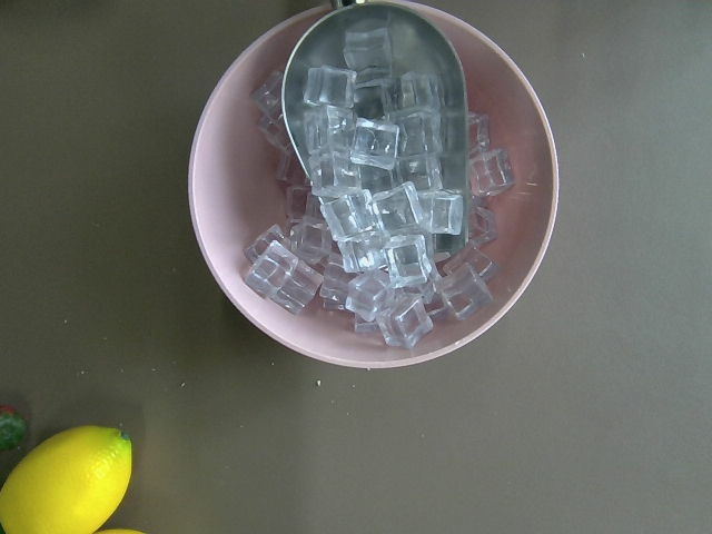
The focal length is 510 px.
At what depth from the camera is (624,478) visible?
370 millimetres

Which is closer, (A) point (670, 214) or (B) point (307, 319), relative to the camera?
(B) point (307, 319)

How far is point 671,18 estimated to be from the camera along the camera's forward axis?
0.37 m

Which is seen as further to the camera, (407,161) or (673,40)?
(673,40)

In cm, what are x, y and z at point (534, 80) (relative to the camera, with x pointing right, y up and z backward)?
(12.8, 13.4, -37.2)

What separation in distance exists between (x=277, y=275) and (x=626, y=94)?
0.28 m

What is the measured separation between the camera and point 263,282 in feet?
1.00

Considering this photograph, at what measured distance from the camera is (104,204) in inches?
14.75

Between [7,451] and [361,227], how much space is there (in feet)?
1.03

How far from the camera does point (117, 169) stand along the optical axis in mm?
375

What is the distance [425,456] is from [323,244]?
176 millimetres

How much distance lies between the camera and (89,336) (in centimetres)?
37.4

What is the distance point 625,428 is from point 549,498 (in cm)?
7.5

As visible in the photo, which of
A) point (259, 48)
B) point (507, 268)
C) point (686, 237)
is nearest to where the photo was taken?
point (259, 48)

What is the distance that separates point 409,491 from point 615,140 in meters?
0.29

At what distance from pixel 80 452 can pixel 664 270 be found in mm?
418

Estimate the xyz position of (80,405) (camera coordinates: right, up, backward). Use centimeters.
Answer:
(-20.1, -10.2, -37.3)

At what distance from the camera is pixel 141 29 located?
1.232 ft

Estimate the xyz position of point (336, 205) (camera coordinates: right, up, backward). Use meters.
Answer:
(-0.012, 0.033, -0.286)

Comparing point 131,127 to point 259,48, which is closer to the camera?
point 259,48

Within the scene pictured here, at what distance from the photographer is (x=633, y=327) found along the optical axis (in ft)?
1.21

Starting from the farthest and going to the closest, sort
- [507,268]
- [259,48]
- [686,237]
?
1. [686,237]
2. [507,268]
3. [259,48]

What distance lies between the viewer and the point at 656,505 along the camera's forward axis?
0.37 meters
